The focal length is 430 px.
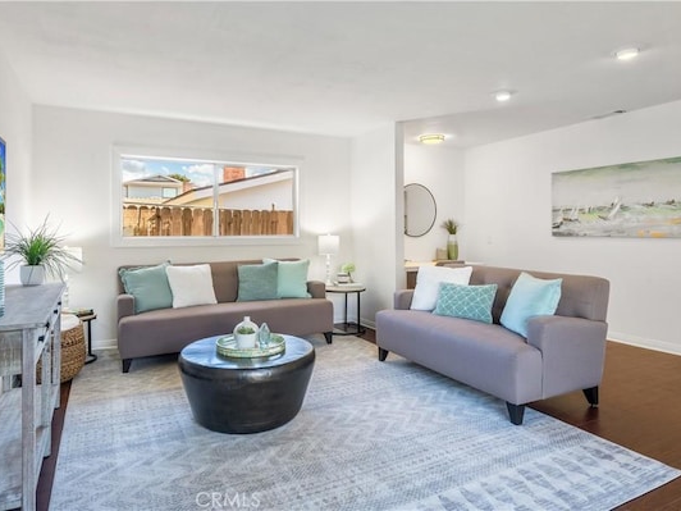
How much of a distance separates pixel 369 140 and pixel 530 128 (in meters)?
1.97

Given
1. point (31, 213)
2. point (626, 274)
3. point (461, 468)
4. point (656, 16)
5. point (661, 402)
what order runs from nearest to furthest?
point (461, 468) → point (656, 16) → point (661, 402) → point (31, 213) → point (626, 274)

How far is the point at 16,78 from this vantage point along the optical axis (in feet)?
10.7

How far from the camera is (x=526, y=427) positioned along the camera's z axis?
8.83ft

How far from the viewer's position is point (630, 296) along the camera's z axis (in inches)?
188

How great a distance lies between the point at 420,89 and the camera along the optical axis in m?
3.85

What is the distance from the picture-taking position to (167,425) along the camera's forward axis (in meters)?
2.57

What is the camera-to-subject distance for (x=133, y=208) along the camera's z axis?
458cm

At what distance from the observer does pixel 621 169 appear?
4.79 meters

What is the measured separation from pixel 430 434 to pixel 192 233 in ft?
11.5

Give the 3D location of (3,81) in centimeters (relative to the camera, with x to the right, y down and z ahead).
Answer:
(-239, -123, 287)

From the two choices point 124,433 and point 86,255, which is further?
point 86,255

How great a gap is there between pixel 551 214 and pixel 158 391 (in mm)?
4887

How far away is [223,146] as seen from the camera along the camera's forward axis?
16.2ft

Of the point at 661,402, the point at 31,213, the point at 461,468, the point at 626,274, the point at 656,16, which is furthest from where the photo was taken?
the point at 626,274

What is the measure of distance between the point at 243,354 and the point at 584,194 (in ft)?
14.5

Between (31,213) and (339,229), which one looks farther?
(339,229)

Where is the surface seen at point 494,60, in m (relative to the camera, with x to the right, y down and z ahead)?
(1.13, -1.44, 3.23)

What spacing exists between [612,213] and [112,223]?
541 centimetres

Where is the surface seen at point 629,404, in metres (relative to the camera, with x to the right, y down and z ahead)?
(2.00, 1.03, 3.11)

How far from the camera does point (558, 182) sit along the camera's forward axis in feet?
17.7

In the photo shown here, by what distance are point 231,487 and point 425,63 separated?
3.06 metres

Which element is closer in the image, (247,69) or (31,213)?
(247,69)
